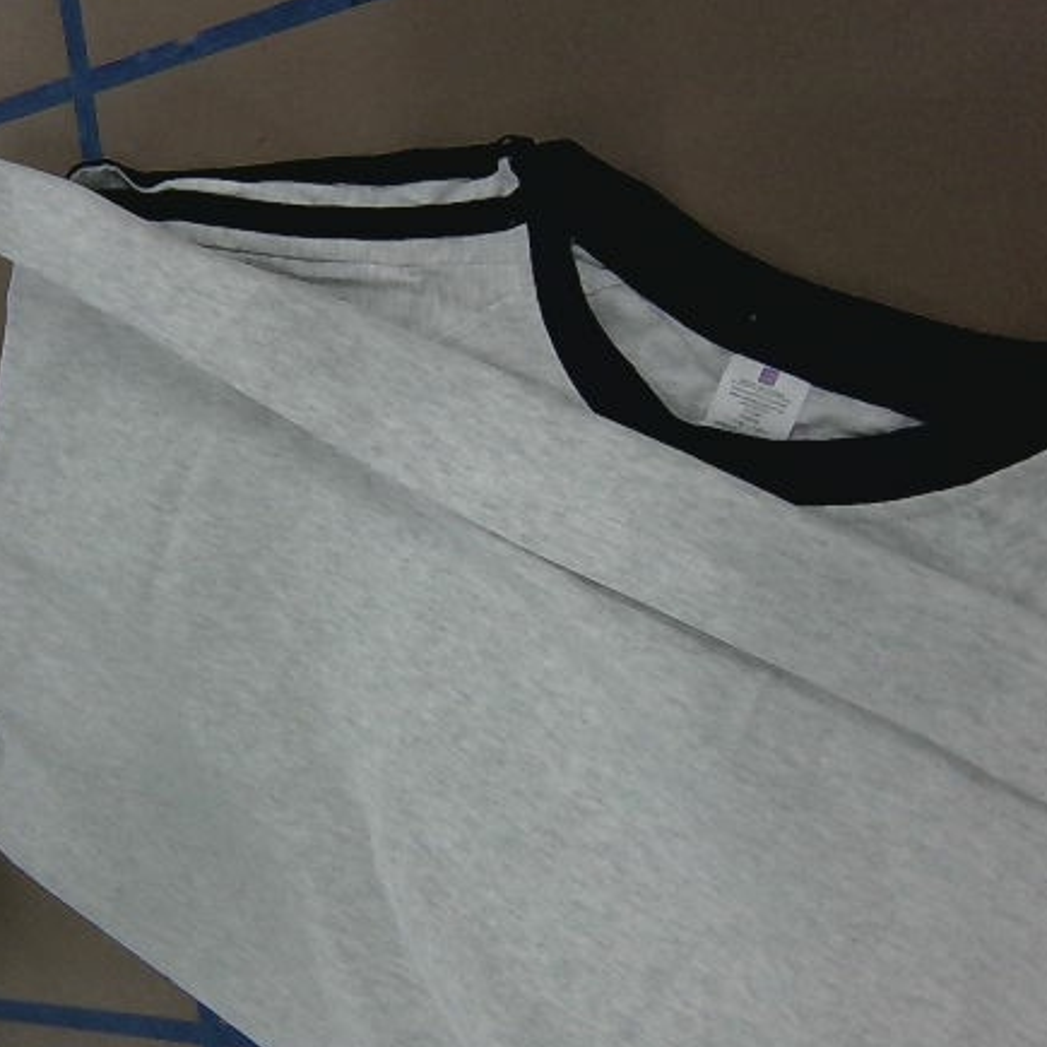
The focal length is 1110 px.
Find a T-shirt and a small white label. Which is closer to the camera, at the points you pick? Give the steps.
T-shirt: at (444, 713), depth ≈ 39.8 cm
Small white label: at (759, 400), depth ≈ 34.8 cm
Compare the depths: 34.8 < 39.8
Answer: small white label
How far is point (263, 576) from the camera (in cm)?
42.6
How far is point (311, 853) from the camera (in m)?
0.422
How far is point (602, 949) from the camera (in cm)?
37.9
